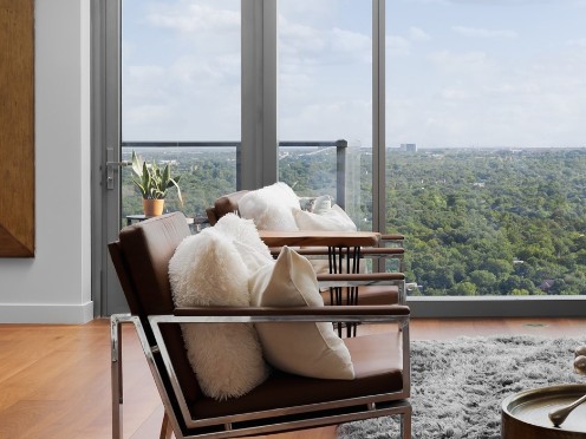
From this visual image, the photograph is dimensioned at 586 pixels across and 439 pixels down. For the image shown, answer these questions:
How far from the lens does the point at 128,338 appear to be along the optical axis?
17.6 feet

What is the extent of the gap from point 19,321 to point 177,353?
3.43 m

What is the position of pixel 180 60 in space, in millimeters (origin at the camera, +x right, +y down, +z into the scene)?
(-680, -972, 5719)

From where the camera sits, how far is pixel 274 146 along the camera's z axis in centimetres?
555

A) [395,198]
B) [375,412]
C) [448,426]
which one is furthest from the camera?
[395,198]

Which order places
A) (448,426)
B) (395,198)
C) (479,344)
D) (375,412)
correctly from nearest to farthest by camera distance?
(375,412) → (448,426) → (479,344) → (395,198)

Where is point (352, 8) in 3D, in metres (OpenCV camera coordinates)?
(0.36, -1.27, 5.49)

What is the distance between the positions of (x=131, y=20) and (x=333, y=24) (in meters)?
1.24

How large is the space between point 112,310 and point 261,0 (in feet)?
6.77

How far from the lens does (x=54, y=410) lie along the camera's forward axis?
3.87 meters

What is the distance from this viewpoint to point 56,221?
566 cm

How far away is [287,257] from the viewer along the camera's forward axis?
2.54 meters

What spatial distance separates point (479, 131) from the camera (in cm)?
546

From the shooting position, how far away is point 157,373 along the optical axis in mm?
2601

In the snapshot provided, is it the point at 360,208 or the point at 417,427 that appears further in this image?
the point at 360,208

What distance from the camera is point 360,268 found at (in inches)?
209

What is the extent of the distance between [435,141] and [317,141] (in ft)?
2.33

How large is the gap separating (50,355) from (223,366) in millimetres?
2532

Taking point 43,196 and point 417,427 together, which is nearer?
point 417,427

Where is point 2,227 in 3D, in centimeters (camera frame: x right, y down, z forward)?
(-167, 3, 568)

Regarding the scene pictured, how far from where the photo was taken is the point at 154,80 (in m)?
5.76

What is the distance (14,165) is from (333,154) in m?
1.86

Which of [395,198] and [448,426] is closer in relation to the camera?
[448,426]
